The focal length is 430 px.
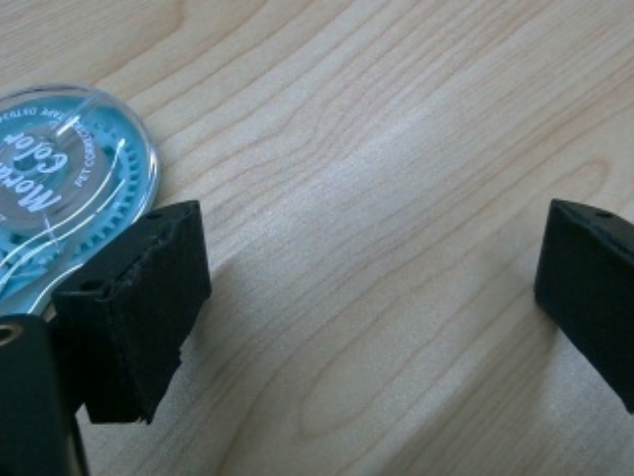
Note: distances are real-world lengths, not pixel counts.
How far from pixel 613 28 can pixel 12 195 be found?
176 mm

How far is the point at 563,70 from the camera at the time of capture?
0.413ft

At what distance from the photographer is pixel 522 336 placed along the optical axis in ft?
0.308

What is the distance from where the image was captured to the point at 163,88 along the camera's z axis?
0.423 ft

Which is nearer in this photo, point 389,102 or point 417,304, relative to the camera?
point 417,304

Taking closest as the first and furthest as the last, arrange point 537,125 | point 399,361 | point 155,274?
1. point 155,274
2. point 399,361
3. point 537,125

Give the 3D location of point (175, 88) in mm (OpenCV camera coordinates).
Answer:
(-41, -44, 128)

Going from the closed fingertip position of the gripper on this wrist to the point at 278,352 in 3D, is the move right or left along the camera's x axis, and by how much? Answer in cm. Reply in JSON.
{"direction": "left", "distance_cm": 2.6}

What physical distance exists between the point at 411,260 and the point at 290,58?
73 mm

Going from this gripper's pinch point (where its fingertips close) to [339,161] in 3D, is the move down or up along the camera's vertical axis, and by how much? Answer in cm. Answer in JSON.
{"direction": "up", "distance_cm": 2.2}

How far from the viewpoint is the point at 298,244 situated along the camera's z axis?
0.106 meters

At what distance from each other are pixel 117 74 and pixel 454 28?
0.344 ft

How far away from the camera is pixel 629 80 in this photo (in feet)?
0.404

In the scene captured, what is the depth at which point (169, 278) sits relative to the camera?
0.077 m

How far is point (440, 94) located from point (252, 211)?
64mm

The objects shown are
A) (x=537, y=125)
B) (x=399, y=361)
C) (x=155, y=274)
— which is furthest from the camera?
(x=537, y=125)

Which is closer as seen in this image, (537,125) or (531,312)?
(531,312)

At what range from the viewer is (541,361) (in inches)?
3.60

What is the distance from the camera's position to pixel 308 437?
88 millimetres

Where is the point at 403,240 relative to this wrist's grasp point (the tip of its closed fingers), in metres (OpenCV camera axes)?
(0.004, -0.001, -0.006)

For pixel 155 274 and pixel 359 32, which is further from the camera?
pixel 359 32

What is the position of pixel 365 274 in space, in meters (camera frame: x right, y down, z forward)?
(0.012, 0.009, 0.102)

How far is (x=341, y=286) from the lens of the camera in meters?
0.101

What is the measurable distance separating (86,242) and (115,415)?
46 mm

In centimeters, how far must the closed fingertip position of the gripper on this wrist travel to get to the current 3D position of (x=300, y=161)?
3.1

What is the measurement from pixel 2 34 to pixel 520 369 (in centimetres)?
17.7

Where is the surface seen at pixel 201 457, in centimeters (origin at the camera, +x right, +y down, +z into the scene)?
(-2.3, 4.4, 8.8)
